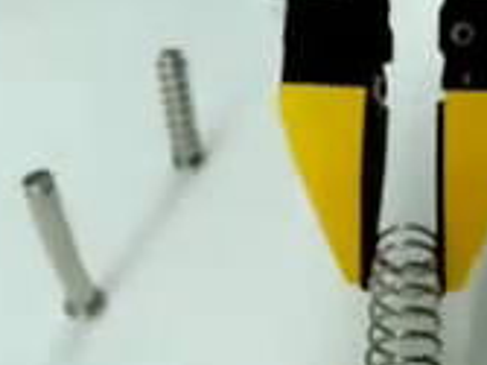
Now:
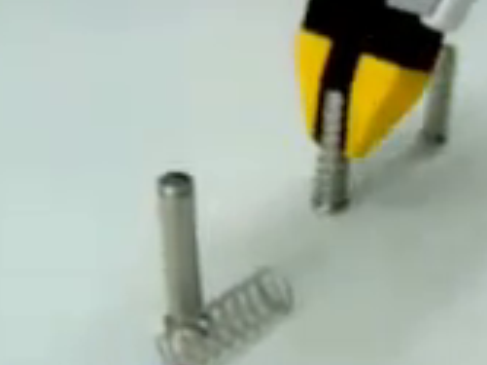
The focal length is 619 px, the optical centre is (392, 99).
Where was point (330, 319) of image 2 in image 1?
out of view
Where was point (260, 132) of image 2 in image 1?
out of view
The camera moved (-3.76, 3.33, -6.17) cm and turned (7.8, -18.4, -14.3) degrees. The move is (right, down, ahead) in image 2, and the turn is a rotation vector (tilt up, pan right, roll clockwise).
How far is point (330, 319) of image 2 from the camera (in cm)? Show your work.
Same point in image 1: out of view, so can't triangulate
Estimated depth ≈ 21.1 cm
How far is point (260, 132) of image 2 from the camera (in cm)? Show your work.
Same point in image 1: out of view, so can't triangulate
Estimated depth ≈ 35.5 cm
